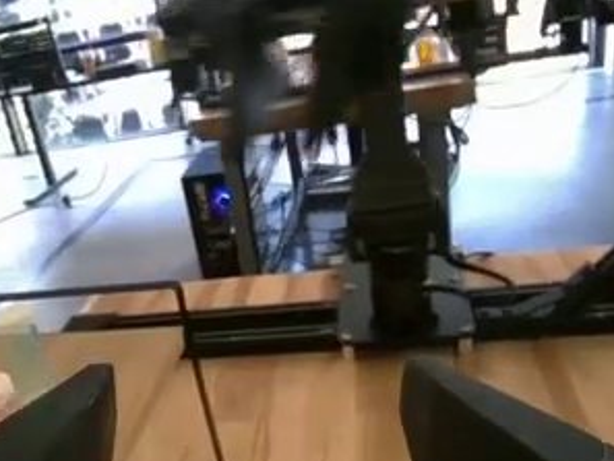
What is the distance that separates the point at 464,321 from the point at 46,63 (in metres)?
4.341

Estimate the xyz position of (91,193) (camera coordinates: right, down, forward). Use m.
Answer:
(-1.427, -0.250, 4.304)

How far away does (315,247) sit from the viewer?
2.807m

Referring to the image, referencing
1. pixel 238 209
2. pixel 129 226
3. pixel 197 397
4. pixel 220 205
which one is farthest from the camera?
pixel 129 226

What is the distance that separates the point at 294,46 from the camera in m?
0.378

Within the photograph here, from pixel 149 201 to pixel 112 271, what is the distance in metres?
0.989

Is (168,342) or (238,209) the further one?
(238,209)

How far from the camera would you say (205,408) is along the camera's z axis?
602 mm

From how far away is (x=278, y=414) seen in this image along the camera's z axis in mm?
591

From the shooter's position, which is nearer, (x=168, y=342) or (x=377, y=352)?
(x=377, y=352)

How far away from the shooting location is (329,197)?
3090mm

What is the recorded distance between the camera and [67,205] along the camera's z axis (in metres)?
4.121

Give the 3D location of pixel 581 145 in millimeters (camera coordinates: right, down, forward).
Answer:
(1387, -426, 3747)

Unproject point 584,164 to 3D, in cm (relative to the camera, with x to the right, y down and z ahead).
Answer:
(129.6, -30.6, 347.1)

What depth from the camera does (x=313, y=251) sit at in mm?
2755

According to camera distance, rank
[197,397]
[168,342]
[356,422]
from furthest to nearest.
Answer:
[168,342] → [197,397] → [356,422]

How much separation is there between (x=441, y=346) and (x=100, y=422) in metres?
0.597

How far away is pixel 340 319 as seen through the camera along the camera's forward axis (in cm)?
69.1

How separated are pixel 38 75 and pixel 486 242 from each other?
3.198 meters

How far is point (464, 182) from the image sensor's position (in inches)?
136.84

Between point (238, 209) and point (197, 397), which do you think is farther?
point (238, 209)

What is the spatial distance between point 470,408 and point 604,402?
530 millimetres

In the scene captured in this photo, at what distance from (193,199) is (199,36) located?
2367 mm
